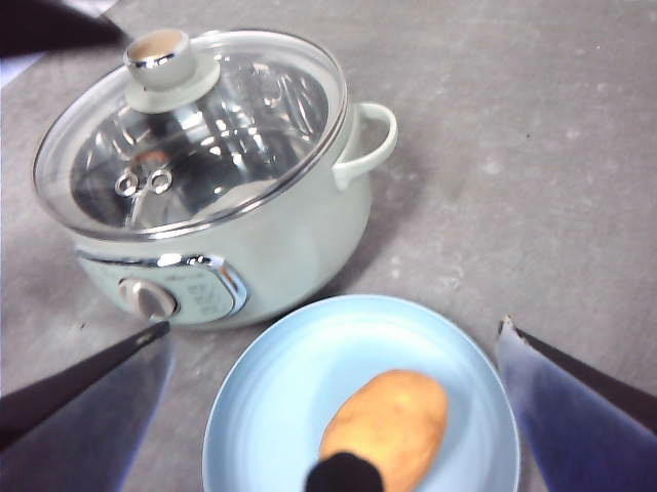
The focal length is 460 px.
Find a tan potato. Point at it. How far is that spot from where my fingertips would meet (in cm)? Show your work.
Where the fingertips would meet: at (336, 333), depth ≈ 13.4 cm
Tan potato: at (391, 424), depth ≈ 26.1 cm
Ahead = object depth - fingertip depth = 26.1 - 13.4 = 12.7 cm
Right of the fingertips ≈ 3.1 cm
Down from the fingertips ≈ 7.6 cm
Total distance = √(ahead² + right² + down²) = √(12.7² + 3.1² + 7.6²) = 15.1 cm
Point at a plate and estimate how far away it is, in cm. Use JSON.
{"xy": [291, 381], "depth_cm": 34.6}
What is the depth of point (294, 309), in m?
0.388
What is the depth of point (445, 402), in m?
0.280
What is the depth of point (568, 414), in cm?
9.5
